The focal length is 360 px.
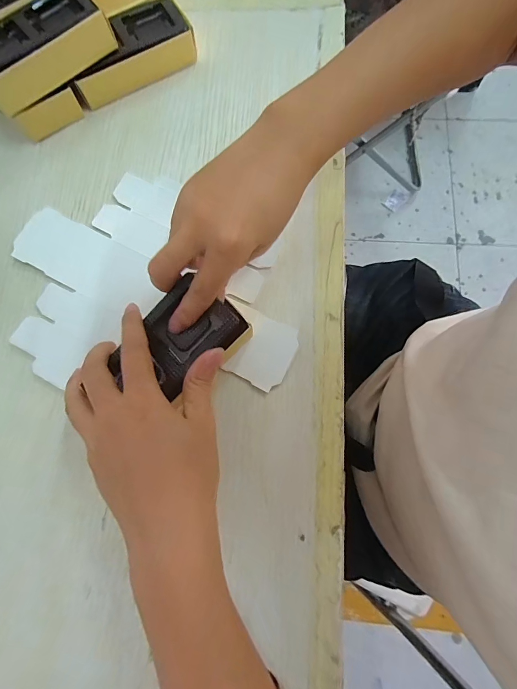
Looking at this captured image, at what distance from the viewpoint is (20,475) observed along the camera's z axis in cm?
26.7

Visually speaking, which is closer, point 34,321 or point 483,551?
point 483,551

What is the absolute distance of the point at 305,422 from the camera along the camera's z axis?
0.268m

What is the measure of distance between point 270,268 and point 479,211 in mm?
1078

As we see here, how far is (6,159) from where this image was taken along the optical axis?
31.7 cm

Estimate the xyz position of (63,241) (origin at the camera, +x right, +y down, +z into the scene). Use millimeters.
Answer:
(-167, -90, 295)

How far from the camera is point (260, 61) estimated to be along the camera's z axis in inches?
12.82

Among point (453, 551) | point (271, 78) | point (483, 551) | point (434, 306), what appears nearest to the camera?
point (483, 551)

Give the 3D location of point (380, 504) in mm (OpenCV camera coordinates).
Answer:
(117, 152, 361)

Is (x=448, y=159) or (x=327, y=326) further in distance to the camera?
(x=448, y=159)

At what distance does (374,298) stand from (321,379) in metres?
0.238

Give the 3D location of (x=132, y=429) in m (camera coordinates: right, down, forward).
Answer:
(-0.071, 0.046, 0.203)

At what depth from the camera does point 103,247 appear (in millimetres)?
296

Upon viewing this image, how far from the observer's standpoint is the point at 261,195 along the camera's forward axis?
19.5 cm

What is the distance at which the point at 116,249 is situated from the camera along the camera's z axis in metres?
0.296

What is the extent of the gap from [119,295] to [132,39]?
0.237 m

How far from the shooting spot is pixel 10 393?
10.97 inches

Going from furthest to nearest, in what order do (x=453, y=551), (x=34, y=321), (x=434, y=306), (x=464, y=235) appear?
(x=464, y=235), (x=434, y=306), (x=34, y=321), (x=453, y=551)

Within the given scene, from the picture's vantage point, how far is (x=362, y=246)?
1057 mm

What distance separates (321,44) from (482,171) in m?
1.029

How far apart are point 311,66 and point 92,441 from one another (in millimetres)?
383

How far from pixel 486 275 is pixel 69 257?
1.109m

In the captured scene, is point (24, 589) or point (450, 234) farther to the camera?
point (450, 234)
